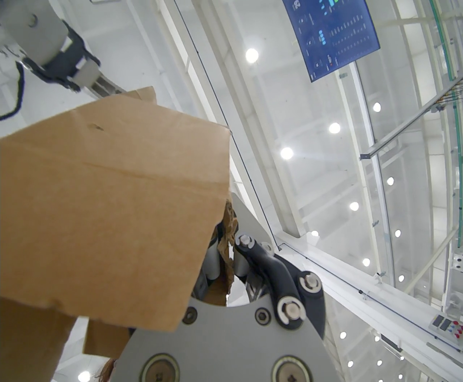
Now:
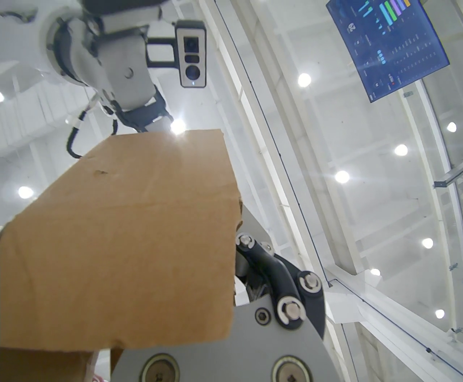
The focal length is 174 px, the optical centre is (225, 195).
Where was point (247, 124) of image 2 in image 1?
[197, 100]
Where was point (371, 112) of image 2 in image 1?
[311, 92]
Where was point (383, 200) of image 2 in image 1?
[319, 172]
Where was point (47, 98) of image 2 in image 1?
out of view
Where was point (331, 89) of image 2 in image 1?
[276, 67]
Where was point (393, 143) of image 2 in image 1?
[328, 122]
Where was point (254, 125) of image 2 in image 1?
[204, 101]
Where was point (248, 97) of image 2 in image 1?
[196, 70]
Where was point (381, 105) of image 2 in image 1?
[320, 86]
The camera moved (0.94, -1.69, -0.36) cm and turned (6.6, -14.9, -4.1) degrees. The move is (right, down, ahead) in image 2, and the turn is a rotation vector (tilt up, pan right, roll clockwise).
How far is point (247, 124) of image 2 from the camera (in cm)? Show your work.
Same point in image 1: (197, 100)
Lens distortion: small
With the camera's turn undone = (197, 100) rotated by (-6.6, 14.9, 4.1) degrees = (249, 125)
Shift in x = 249 - 247 = 2 px, too small to triangulate
Estimated depth ≈ 447.0 cm
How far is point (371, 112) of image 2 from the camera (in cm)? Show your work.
Same point in image 1: (311, 92)
Lens distortion: too large to triangulate
Estimated depth ≈ 397.0 cm
